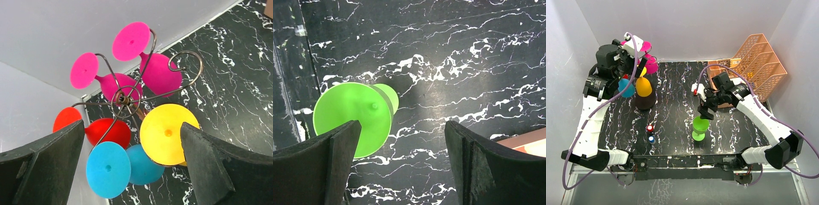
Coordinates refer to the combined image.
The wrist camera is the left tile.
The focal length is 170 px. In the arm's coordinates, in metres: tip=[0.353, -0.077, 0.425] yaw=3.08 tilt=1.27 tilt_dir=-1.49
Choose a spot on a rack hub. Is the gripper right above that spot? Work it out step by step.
Rack hub: pixel (123, 99)
Going straight down, the gripper lands at: (157, 138)
Gap right in the picture ≈ -0.058 m
Gap up in the picture ≈ 0.068 m
Picture right, in the arm's axes = (cos(yaw), sin(yaw)) = (cos(3.08), sin(3.08)) = (-0.998, 0.062)
Picture up, in the arm's axes = (-sin(yaw), cos(yaw)) = (-0.062, -0.998)
Move = gap right × picture right + gap up × picture up = -0.058 × (-0.998, 0.062) + 0.068 × (-0.062, -0.998) = (0.054, -0.071) m
Goal = tip + move = (0.353, -0.077) + (0.054, -0.071) = (0.407, -0.148) m
Distance to move = √(0.054² + (-0.071)²) = 0.089 m
Lined up (within 0.02 m)? 0.089 ≥ 0.02, so no
